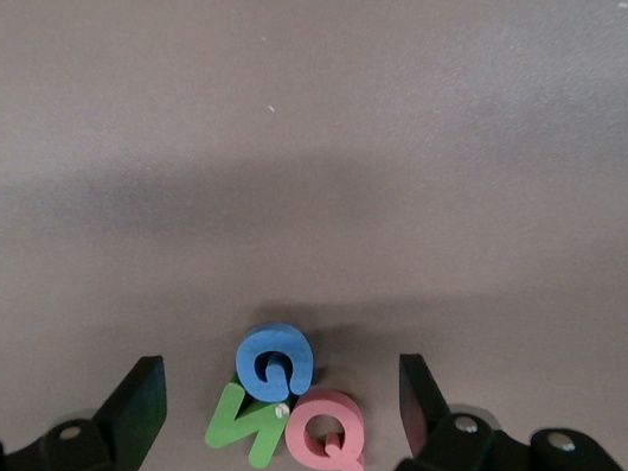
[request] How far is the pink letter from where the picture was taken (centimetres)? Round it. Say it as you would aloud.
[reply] Nineteen centimetres
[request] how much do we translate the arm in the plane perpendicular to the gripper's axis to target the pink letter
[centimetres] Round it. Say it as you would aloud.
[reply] Right by two centimetres and down by five centimetres
